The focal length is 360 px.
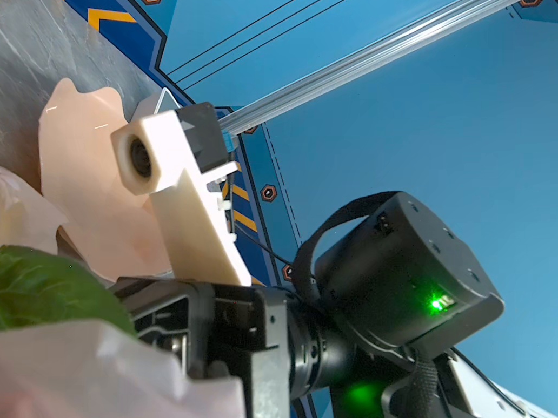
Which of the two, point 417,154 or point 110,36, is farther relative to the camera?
point 417,154

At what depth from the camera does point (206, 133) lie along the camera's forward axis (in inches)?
6.44

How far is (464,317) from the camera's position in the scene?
18.9 cm

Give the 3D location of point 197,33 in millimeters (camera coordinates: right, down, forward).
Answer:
(-170, -342, 711)

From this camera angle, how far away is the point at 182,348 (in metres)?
0.132

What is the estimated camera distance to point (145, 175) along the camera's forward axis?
0.517ft

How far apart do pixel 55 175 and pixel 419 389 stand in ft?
1.244

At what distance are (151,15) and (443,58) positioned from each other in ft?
2.180

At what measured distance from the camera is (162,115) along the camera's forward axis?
151mm

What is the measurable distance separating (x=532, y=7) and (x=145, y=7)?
812mm

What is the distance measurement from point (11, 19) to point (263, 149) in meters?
0.685

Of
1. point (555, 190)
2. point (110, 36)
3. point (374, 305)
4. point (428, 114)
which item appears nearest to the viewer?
point (374, 305)

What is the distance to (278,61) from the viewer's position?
868mm

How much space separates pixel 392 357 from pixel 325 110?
2.719 feet

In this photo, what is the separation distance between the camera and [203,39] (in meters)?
0.728

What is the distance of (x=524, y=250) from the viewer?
30.89 inches

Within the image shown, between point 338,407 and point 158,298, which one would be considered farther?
point 338,407

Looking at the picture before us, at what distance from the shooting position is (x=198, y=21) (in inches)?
26.99

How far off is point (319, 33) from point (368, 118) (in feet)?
0.754

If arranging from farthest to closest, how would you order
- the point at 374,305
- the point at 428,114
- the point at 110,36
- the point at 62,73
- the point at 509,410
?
the point at 428,114 → the point at 110,36 → the point at 62,73 → the point at 509,410 → the point at 374,305

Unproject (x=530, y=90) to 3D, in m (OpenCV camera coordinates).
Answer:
(0.496, -0.229, 0.833)

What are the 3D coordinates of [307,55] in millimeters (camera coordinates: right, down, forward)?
(63, -347, 879)

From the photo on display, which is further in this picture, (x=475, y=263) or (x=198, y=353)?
(x=475, y=263)
